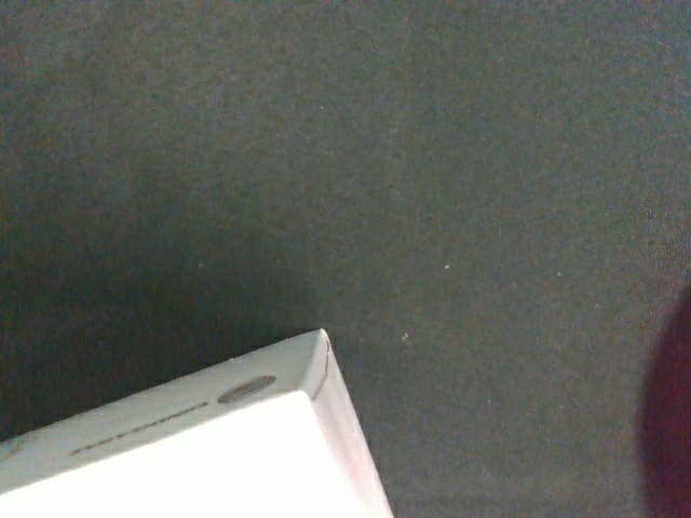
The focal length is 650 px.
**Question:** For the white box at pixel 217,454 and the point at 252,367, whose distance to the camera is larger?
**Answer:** the point at 252,367

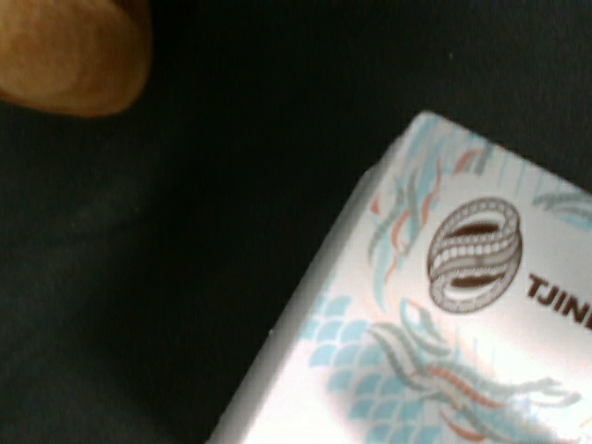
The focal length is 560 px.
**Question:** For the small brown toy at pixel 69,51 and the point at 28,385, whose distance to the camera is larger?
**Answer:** the point at 28,385

